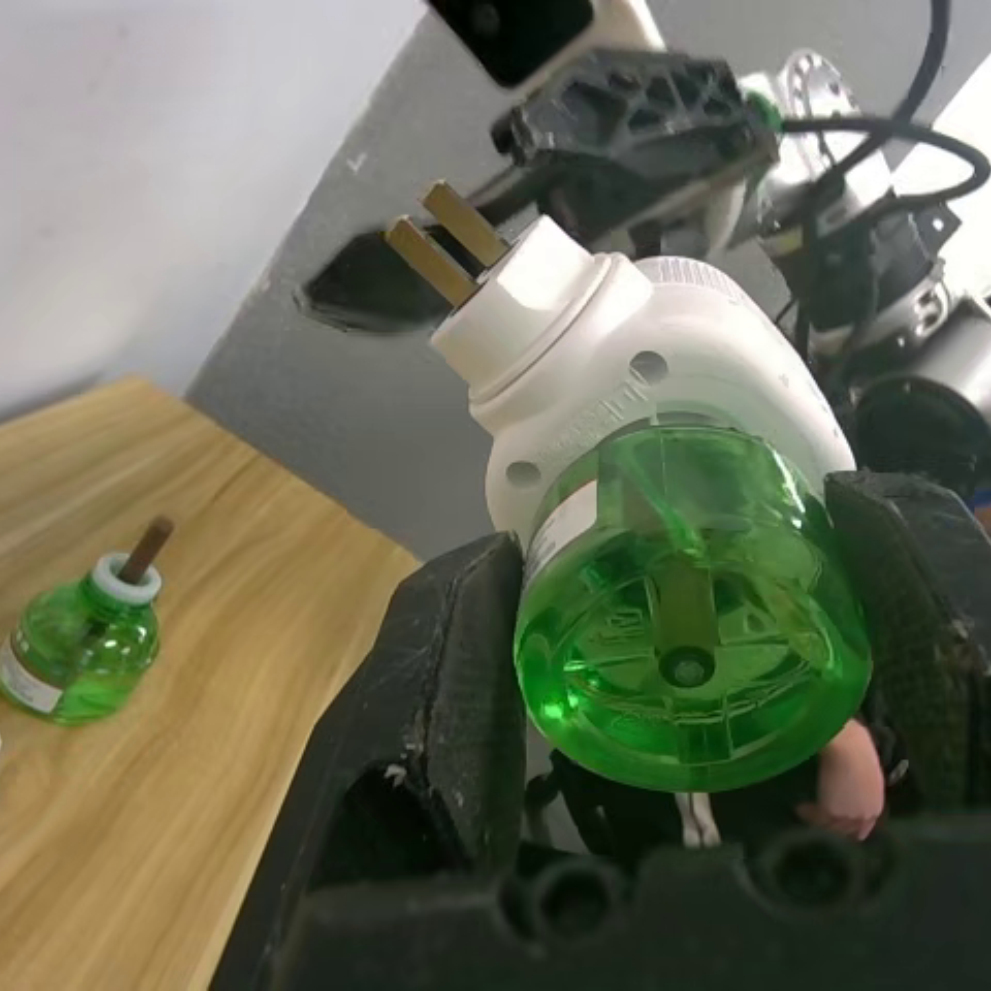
i wonder if the green liquid bottle at column 71, row 665 is wider than 0.9 inches
Yes

Give me the range from the camera to the green liquid bottle at column 71, row 665. [inches] Leave out the unit.
10.7

